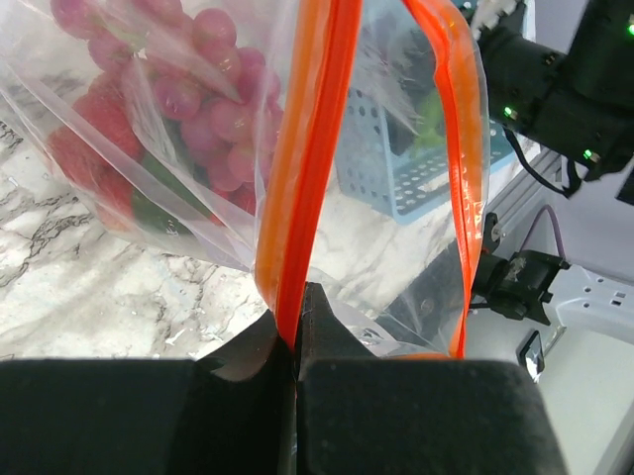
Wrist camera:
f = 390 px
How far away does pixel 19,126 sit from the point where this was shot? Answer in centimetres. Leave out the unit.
23.3
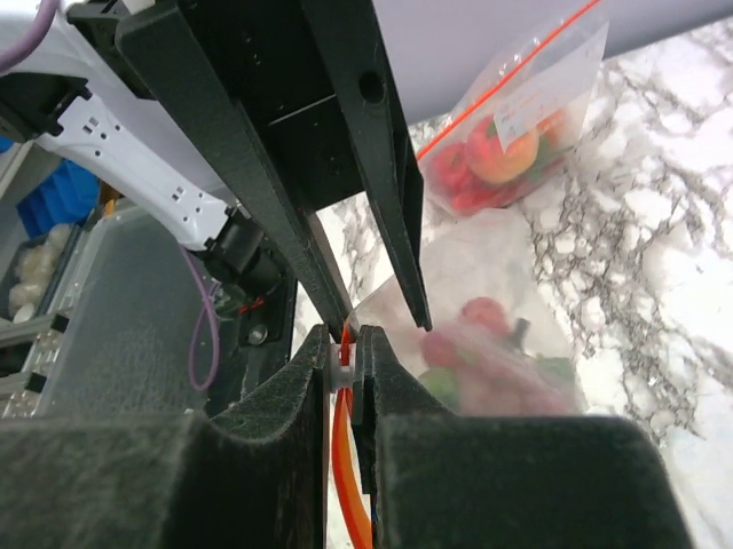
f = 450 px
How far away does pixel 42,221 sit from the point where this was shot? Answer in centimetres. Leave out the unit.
233.1
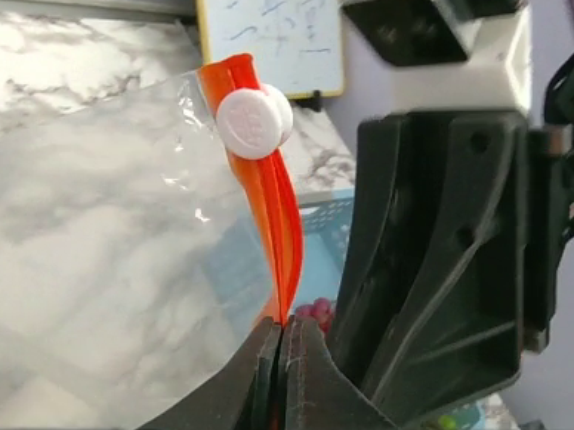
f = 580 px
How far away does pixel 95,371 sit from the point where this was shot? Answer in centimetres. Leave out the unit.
43.9
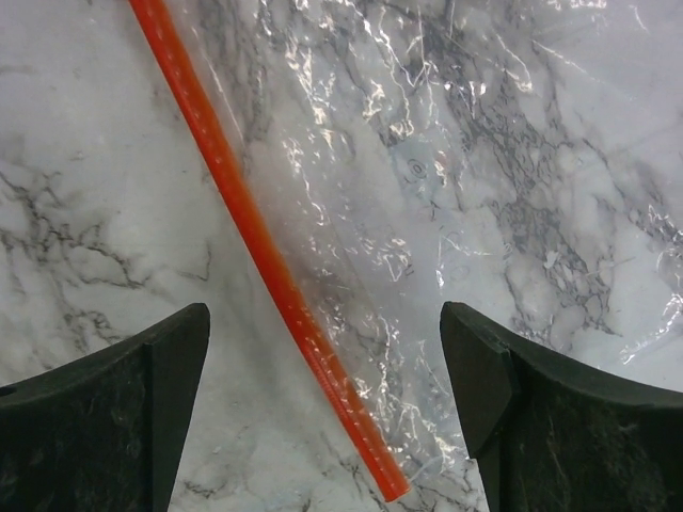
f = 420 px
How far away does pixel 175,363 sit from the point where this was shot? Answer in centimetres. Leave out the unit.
11.7
